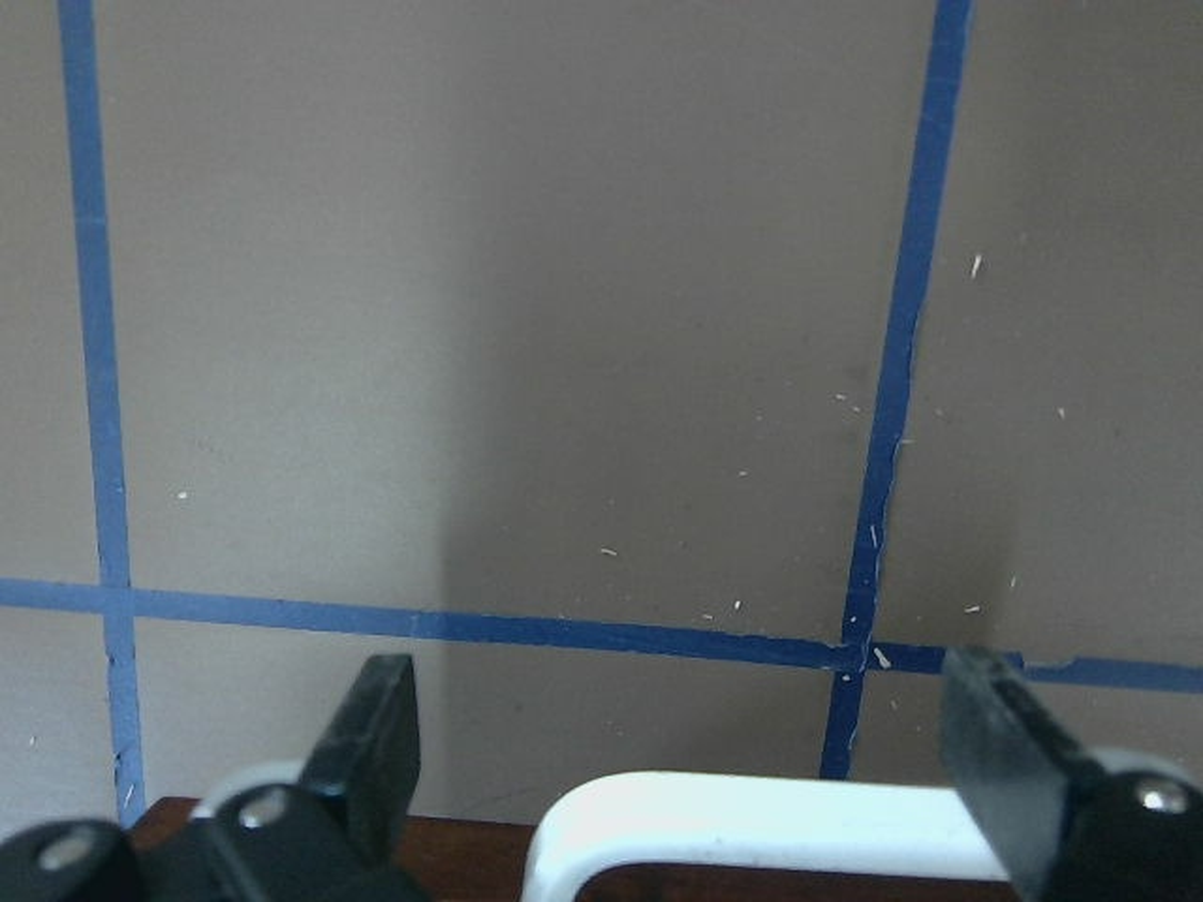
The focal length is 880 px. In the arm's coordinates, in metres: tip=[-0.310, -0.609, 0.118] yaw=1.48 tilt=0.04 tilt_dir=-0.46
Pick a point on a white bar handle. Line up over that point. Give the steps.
White bar handle: at (752, 827)
Where the gripper would land: (666, 483)
Gap right in the picture ≈ 0.012 m
Gap up in the picture ≈ -0.026 m
Picture right, in the arm's axes = (cos(yaw), sin(yaw)) = (cos(1.48), sin(1.48)) = (0.091, 0.996)
Picture up, in the arm's axes = (-sin(yaw), cos(yaw)) = (-0.996, 0.091)
Move = gap right × picture right + gap up × picture up = 0.012 × (0.091, 0.996) + (-0.026) × (-0.996, 0.091) = (0.027, 0.010) m
Target = tip + move = (-0.310, -0.609) + (0.027, 0.010) = (-0.283, -0.599) m
Distance to move = √(0.027² + 0.010²) = 0.029 m
Already lined up (within 0.02 m)? 0.029 ≥ 0.02, so no
